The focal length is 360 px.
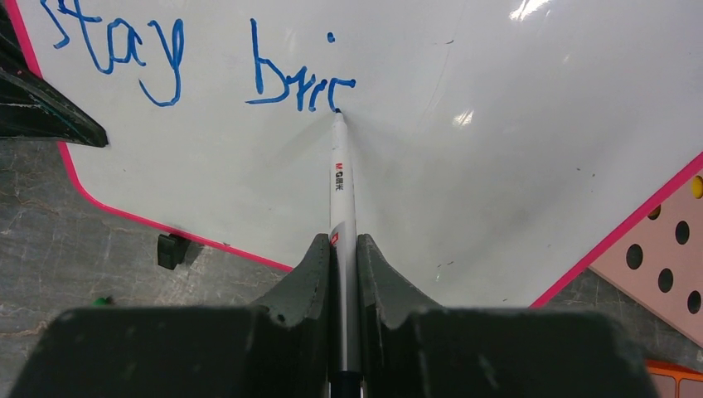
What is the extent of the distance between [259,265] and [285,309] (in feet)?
0.774

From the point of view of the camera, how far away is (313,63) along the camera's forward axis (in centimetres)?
17.0

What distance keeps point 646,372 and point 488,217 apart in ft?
0.599

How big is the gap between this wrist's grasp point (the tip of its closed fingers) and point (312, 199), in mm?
81

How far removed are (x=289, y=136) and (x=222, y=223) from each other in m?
0.099

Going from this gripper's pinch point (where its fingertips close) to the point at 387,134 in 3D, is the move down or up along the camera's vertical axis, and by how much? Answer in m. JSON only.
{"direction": "up", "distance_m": 0.051}

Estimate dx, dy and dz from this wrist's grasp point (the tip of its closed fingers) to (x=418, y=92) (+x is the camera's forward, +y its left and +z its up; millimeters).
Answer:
(18, -33, 68)

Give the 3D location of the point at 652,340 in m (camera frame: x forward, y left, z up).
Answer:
(0.314, -0.267, -0.124)

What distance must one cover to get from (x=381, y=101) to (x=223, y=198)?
131 millimetres

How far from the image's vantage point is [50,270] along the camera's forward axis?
0.285 meters

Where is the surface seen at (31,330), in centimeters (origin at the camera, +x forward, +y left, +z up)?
(27.8, 25.0, -10.2)

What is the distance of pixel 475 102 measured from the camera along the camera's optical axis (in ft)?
0.541

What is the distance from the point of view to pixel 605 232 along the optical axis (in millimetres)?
194

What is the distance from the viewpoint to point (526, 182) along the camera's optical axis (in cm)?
18.5

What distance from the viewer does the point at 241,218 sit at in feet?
0.826

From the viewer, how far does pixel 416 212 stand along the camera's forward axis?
0.213m

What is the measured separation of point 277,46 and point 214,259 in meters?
0.193

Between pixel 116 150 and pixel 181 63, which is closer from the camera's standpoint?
pixel 181 63

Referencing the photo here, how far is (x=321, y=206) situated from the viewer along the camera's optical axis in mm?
227

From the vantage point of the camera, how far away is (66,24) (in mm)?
185

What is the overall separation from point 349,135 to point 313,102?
0.082 ft

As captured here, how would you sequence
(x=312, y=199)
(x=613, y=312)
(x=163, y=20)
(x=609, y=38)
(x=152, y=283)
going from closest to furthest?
(x=609, y=38)
(x=163, y=20)
(x=312, y=199)
(x=152, y=283)
(x=613, y=312)

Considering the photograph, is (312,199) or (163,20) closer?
(163,20)

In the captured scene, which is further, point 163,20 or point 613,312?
point 613,312

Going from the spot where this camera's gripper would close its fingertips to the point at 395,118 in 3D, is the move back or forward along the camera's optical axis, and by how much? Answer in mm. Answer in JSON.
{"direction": "forward", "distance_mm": 29}

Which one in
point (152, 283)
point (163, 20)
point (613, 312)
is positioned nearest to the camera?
point (163, 20)

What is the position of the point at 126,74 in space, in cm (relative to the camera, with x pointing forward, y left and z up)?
(19.6, 12.4, 7.0)
